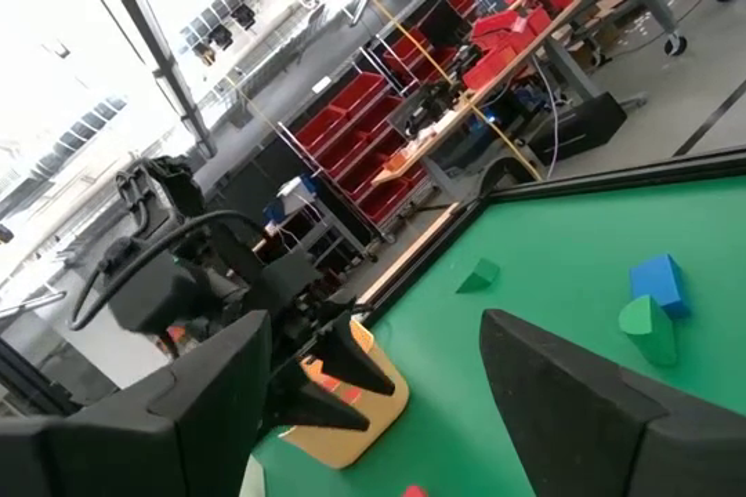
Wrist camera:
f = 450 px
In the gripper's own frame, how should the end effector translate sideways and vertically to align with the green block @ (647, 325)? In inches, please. Shift 7.6 inches right and 3.5 inches down.
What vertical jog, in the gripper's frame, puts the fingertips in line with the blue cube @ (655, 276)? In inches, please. Go 3.2 inches down.
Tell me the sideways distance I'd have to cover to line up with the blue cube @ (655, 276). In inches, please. 9.2 inches right.
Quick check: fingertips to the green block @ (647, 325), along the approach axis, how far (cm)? Looks like 15.3 centimeters.
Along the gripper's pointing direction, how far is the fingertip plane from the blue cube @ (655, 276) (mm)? 209 millimeters more.
